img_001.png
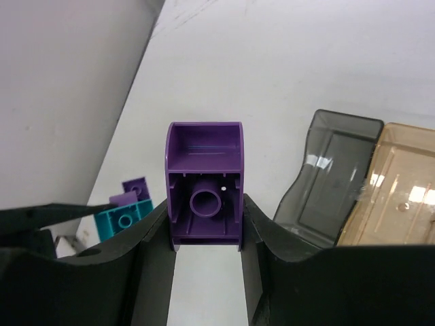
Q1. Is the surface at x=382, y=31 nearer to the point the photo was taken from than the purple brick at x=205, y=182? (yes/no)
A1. no

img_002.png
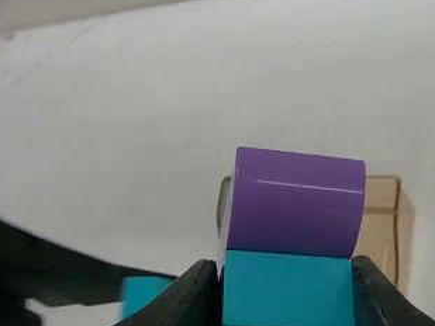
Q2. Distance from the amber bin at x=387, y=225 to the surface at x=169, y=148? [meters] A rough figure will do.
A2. ~0.27 meters

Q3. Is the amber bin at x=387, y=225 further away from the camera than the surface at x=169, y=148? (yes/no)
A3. no

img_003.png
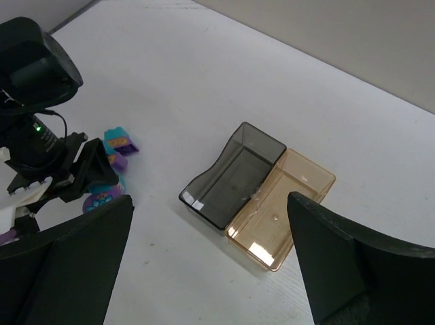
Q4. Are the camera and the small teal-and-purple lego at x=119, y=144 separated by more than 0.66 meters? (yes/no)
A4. no

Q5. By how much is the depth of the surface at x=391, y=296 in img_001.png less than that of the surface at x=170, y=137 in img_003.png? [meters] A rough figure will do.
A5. 0.46 meters

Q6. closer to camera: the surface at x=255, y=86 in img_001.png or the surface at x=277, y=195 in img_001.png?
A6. the surface at x=277, y=195 in img_001.png

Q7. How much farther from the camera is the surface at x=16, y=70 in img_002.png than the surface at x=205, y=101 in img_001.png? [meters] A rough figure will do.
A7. 0.30 meters

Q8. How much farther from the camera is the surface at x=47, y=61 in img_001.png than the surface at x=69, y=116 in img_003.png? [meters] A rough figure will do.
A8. 0.11 meters

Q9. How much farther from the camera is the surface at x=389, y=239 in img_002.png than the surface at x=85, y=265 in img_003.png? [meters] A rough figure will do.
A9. 0.36 meters

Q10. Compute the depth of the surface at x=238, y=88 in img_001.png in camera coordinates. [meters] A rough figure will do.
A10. ~0.50 meters

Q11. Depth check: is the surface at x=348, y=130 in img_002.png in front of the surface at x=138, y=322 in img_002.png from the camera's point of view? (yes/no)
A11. no

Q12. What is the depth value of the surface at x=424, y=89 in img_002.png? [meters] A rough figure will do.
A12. ~0.50 meters

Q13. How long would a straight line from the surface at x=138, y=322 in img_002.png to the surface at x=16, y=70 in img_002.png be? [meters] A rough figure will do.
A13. ~0.81 meters

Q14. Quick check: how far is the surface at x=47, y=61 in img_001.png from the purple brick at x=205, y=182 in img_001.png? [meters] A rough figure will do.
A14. ~0.69 meters

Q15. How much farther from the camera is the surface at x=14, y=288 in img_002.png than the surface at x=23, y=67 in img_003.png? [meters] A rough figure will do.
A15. 0.05 meters

